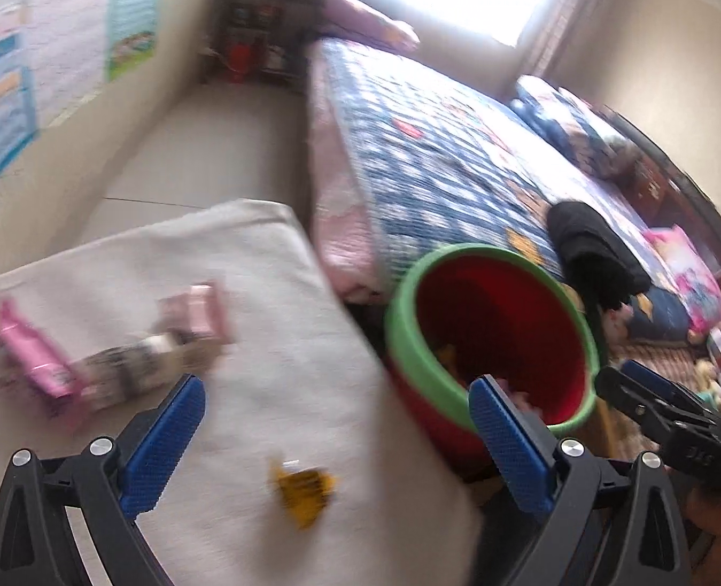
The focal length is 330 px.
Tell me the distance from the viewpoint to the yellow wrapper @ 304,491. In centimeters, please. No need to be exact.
Around 21 cm.
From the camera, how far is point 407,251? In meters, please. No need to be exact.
Around 0.38 m.
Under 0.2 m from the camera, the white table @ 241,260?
No.
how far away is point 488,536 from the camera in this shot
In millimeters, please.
Around 242 mm.
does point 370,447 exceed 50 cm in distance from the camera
No.
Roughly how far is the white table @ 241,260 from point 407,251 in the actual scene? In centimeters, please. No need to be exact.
Around 19 cm.
